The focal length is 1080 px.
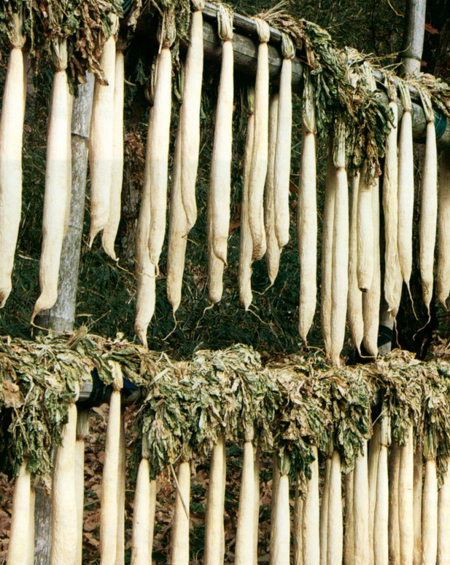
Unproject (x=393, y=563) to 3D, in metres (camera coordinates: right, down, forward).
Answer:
(0.51, 0.86, 3.44)

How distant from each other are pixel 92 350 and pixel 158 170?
46 cm

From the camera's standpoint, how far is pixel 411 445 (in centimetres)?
343

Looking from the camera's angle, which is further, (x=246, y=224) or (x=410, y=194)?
(x=410, y=194)

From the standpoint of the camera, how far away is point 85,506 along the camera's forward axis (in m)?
5.51

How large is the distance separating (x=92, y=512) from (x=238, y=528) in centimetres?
265

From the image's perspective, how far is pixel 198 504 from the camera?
19.0 ft

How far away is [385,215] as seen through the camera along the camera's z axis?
11.1 feet

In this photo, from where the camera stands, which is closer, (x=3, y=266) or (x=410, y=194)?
(x=3, y=266)

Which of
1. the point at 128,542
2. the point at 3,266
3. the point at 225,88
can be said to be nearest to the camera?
the point at 3,266

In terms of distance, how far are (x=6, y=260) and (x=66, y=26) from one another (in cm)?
54

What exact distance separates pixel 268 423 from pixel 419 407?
2.28 feet

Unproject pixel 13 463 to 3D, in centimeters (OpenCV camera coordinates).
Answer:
(-46, 39, 234)

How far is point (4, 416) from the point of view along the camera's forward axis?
2360 millimetres

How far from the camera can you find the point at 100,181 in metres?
2.42

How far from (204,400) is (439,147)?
1.41 meters

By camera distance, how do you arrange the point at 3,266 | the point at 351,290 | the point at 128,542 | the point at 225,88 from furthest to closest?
the point at 128,542, the point at 351,290, the point at 225,88, the point at 3,266

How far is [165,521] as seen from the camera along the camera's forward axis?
529cm

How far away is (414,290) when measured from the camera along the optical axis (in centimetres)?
455

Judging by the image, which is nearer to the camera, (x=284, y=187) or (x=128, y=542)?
(x=284, y=187)

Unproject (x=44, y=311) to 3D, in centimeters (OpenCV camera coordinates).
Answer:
(-44, 7, 258)

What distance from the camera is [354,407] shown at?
318cm

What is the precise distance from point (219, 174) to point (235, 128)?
412cm
